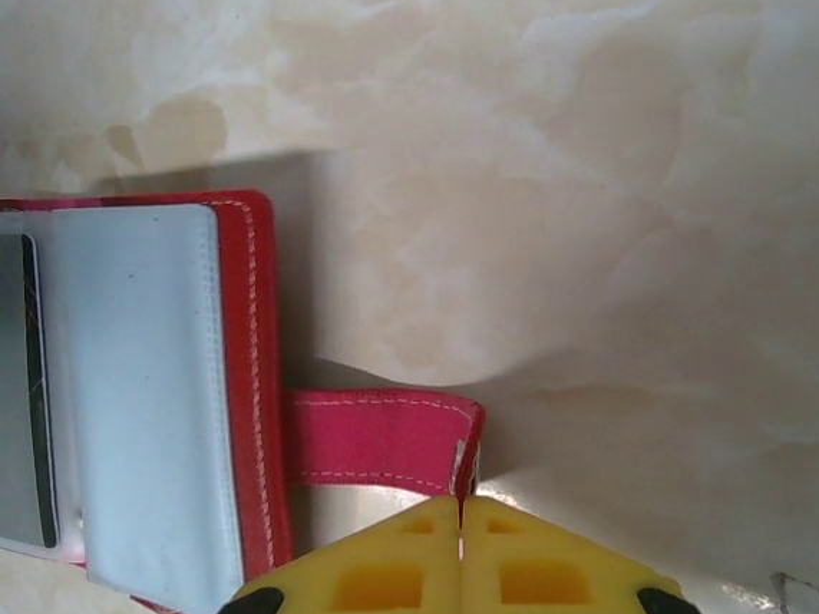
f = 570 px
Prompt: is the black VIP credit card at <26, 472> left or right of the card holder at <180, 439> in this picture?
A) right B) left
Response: B

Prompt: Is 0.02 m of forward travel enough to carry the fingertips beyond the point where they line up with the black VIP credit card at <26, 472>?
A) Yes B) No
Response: B

